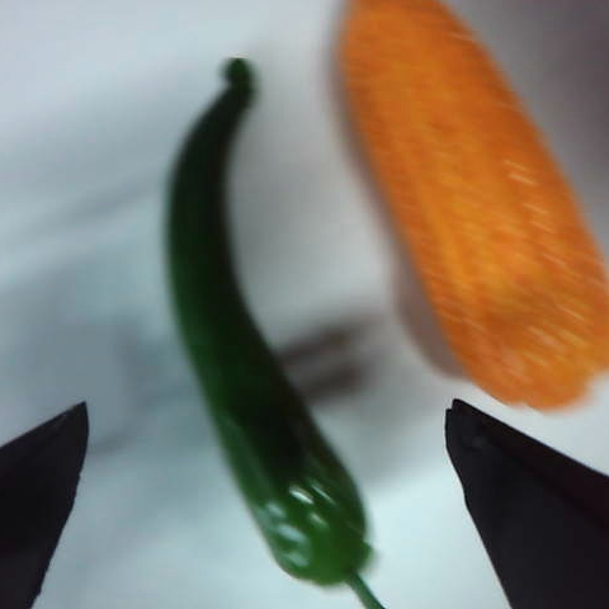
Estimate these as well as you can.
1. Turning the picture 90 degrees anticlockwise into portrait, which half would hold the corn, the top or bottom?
Top.
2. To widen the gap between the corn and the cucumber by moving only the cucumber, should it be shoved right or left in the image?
Left.
